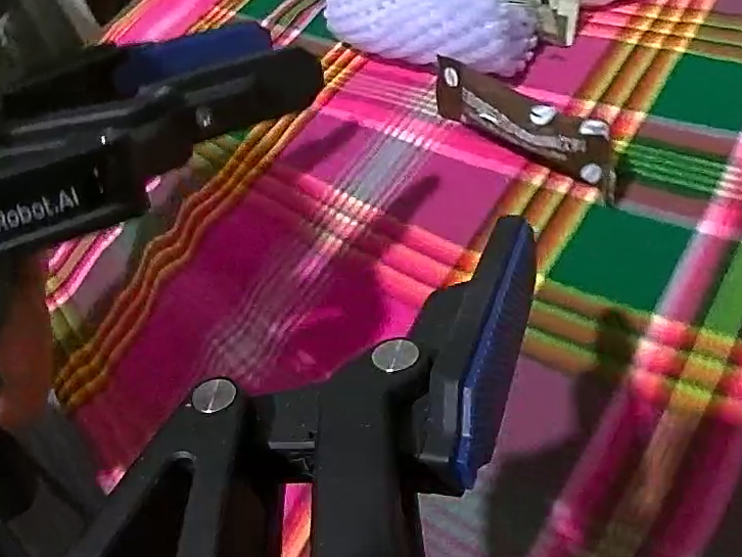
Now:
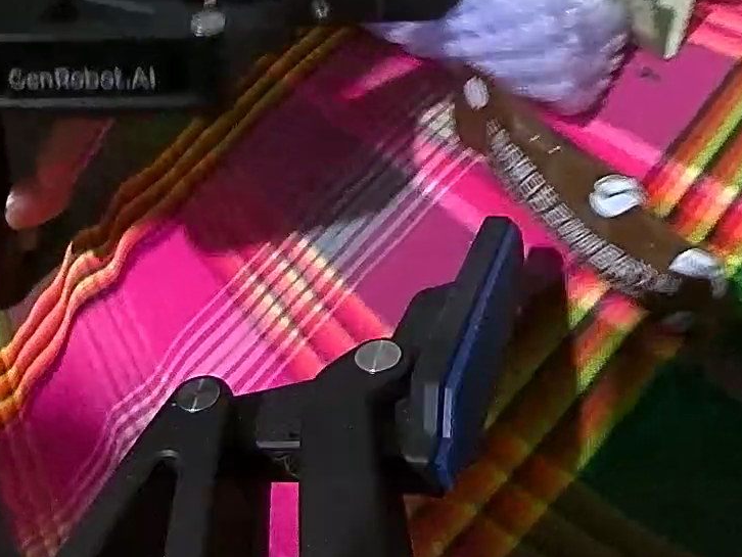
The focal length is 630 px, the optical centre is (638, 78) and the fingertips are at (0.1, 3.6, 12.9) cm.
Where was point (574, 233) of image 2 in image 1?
[521, 134]
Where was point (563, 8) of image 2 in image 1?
[497, 15]
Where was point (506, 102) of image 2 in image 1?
[471, 78]
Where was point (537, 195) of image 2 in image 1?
[496, 122]
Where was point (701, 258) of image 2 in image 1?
[594, 124]
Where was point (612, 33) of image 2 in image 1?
[530, 33]
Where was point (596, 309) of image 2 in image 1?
[542, 183]
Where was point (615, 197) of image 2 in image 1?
[542, 115]
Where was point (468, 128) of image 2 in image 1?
[448, 99]
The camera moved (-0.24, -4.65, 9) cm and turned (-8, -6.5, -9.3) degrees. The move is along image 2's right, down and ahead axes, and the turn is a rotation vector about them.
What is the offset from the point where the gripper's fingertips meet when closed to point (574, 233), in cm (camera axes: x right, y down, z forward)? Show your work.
Same point in image 1: (521, 134)
Lens distortion: small
Corrected for the turn = (521, 134) rotated by (8, 6.5, 9.3) degrees = (593, 32)
Parallax in y = 32 - 233 = -201 px
Pixels from centre = 32 - 78 = -46 px
Depth = (focal length × move down - pixels from centre × move ahead) / parallax = (630 × (-4.65) - (-46) × 9) / (-201) = (-2929.5 - (-414)) / (-201) = -2515.5 / (-201) = 12.5 cm
Right of the camera = (x - centre x) × depth / focal length = (574 - 638) × 12.5 / 630 = -1.3 cm
Down from the camera = (y - centre y) × depth / focal length = (233 - 78) × 12.5 / 630 = 3.1 cm
Offset = (right, down, depth) - fingertips = (-1.3, 3.1, 12.5) - (0.1, 3.6, 12.9) = (-1.4, -0.5, -0.4) cm
Would closing now pinch that exact spot? yes
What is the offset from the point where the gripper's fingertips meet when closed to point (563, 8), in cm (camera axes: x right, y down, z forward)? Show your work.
Same point in image 1: (497, 15)
Lens distortion: small
Corrected for the turn = (497, 15) rotated by (8, 6.5, 9.3) degrees = (587, -90)
Parallax in y = -90 - 8 = -98 px
Pixels from centre = -90 - 78 = -168 px
Depth = (focal length × move down - pixels from centre × move ahead) / parallax = (630 × (-4.65) - (-168) × 9) / (-98) = (-2929.5 - (-1512)) / (-98) = -1417.5 / (-98) = 14.5 cm
Right of the camera = (x - centre x) × depth / focal length = (563 - 638) × 14.5 / 630 = -1.7 cm
Down from the camera = (y - centre y) × depth / focal length = (8 - 78) × 14.5 / 630 = -1.6 cm
Offset = (right, down, depth) - fingertips = (-1.7, -1.6, 14.5) - (0.1, 3.6, 12.9) = (-1.8, -5.2, 1.6) cm
Would closing now pinch that exact spot? no
